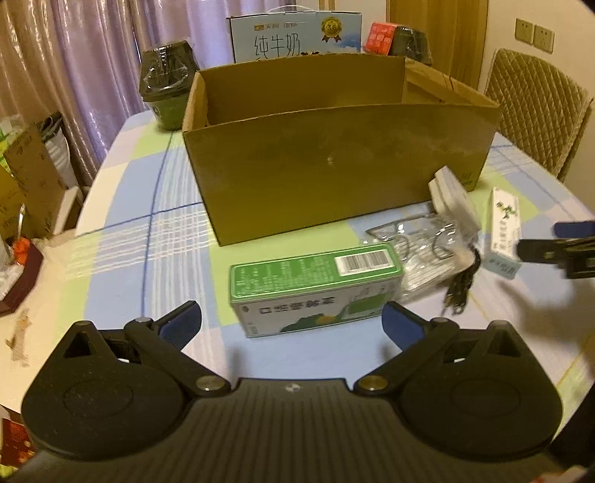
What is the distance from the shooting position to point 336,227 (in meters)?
0.28

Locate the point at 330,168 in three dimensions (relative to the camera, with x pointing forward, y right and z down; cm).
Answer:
(23.6, 3.2, -5.9)

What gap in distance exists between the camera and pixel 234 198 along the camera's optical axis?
234mm

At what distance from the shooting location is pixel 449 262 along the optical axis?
21.2cm

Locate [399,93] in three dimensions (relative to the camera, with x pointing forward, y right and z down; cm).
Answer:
(41.0, 18.6, -24.6)

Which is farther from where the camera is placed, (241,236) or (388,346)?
(241,236)

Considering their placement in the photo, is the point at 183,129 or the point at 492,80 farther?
the point at 492,80

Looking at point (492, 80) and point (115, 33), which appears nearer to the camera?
point (492, 80)

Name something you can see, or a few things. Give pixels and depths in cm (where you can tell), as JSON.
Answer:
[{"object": "black cable", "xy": [461, 286]}, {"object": "quilted chair", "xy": [537, 111]}, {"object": "long white ointment box", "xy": [503, 232], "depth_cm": 22.8}, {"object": "square white night light", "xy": [450, 193], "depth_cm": 23.3}, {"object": "green medicine box", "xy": [316, 286], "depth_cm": 17.0}, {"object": "blue milk carton", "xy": [295, 33], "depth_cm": 43.9}]

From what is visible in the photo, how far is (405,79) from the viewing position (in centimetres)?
38.5

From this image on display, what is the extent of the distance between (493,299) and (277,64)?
39.1 cm

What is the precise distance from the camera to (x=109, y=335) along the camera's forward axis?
8.0cm

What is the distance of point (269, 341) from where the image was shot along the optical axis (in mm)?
202

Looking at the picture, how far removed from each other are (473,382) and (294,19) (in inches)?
23.05

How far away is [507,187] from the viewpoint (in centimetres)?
32.6

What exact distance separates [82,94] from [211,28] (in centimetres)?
76.9

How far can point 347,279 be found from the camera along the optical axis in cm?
17.2

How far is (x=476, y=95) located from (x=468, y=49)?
820 mm
